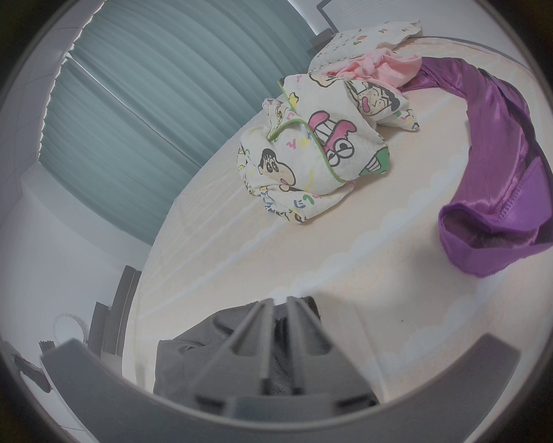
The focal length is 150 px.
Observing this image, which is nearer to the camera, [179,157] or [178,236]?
[178,236]

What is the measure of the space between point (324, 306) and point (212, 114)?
157.4cm

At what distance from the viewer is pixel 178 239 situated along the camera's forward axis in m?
0.420

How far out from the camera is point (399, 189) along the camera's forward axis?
0.102 m

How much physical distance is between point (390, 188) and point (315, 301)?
112 millimetres

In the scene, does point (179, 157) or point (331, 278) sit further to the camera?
point (179, 157)

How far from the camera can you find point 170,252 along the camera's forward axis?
419mm

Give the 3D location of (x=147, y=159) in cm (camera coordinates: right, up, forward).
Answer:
(-134.4, 64.4, 118.8)

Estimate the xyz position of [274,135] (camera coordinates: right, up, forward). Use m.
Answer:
(-0.002, 0.088, 0.141)

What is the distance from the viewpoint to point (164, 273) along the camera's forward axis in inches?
14.25

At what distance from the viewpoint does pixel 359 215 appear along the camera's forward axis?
11.7cm

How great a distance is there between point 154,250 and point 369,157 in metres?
0.976

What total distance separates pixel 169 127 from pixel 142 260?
6.076 ft

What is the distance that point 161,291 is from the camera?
312mm

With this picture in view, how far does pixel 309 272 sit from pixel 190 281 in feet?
0.743

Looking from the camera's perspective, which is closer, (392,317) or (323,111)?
(392,317)

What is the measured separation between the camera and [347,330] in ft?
0.260

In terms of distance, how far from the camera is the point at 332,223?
0.423 feet

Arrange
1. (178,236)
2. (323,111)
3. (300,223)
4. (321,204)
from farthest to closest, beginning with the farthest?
(178,236) → (300,223) → (321,204) → (323,111)

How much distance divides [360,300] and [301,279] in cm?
5.0

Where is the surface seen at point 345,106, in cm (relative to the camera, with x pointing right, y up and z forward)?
(4.7, 7.9, 8.1)

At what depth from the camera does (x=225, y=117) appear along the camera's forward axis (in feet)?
3.807

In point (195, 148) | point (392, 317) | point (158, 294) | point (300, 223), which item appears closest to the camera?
point (392, 317)
